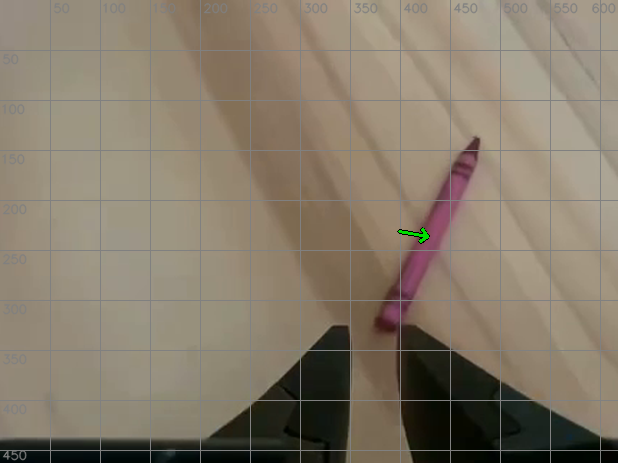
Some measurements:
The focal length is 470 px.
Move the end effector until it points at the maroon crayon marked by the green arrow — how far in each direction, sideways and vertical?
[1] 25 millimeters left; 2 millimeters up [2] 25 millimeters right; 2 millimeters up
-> [2] 25 millimeters right; 2 millimeters up
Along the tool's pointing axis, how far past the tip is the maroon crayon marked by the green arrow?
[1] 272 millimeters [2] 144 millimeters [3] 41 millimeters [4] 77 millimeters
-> [4] 77 millimeters
